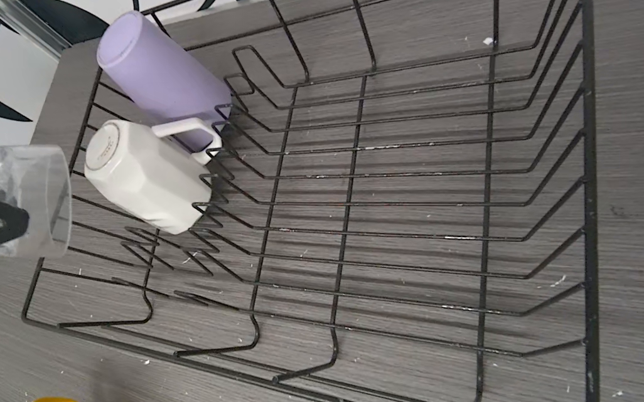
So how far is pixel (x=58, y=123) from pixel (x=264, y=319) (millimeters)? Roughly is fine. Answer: 510mm
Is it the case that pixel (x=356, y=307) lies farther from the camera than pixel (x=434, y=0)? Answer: no
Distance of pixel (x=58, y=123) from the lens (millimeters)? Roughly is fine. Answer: 647mm
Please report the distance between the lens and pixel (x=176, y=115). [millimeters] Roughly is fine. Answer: 414mm
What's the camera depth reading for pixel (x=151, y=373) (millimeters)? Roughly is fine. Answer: 416mm
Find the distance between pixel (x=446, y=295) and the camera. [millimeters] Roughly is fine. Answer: 345mm
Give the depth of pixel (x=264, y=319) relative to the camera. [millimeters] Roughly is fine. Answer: 389mm
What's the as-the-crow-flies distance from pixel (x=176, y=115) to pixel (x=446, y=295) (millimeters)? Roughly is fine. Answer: 295mm
